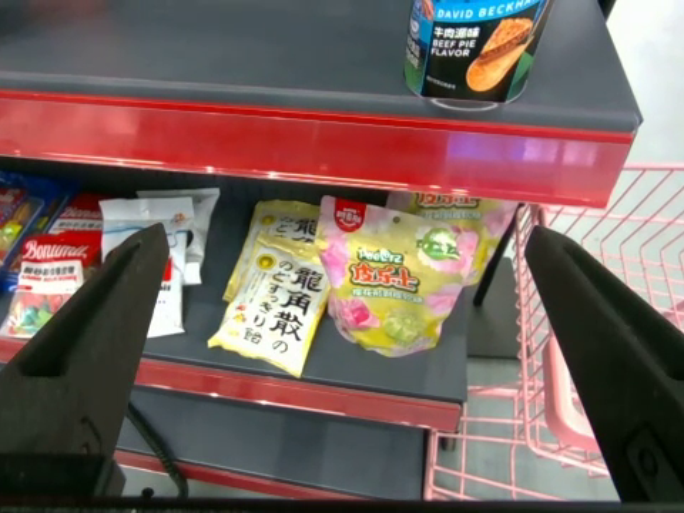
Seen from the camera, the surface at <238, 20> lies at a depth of 30.8 cm.
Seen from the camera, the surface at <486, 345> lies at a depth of 113.5 cm.
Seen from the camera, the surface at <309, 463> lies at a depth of 89.3 cm.
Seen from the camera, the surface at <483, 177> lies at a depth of 26.0 cm.
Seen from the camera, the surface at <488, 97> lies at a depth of 24.0 cm.
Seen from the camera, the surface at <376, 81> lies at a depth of 25.8 cm.
